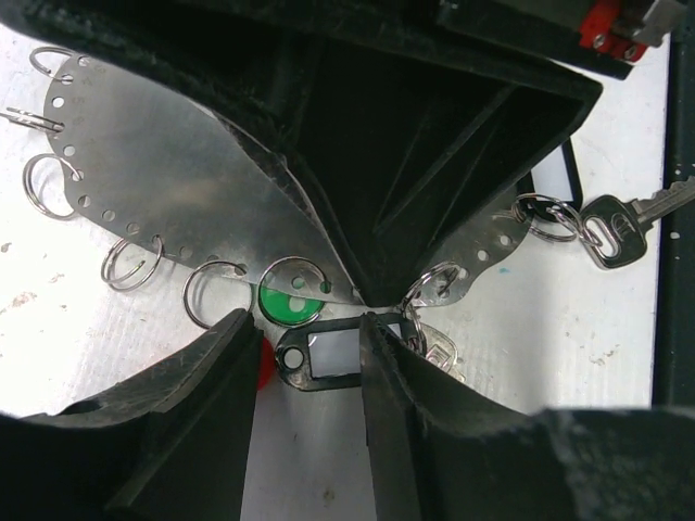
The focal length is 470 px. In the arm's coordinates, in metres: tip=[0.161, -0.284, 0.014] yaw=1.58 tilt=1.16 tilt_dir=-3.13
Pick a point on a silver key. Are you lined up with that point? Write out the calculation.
Silver key: pixel (626, 219)
Spot straight below the gripper: (305, 322)
Offset right in the picture ≈ 0.111 m
Offset up in the picture ≈ 0.037 m
Picture right, in the arm's axes = (cos(yaw), sin(yaw)) = (cos(1.58), sin(1.58)) = (-0.009, 1.000)
Picture up, in the arm's axes = (-sin(yaw), cos(yaw)) = (-1.000, -0.009)
Move = offset right · picture right + offset up · picture up = 0.111 · (-0.009, 1.000) + 0.037 · (-1.000, -0.009) = (-0.038, 0.111) m
New position = tip + move = (0.161, -0.284) + (-0.038, 0.111) = (0.123, -0.173) m
Distance to move = √((-0.038)² + 0.111²) = 0.117 m
Lined up (within 0.02 m)? 0.117 ≥ 0.02, so no
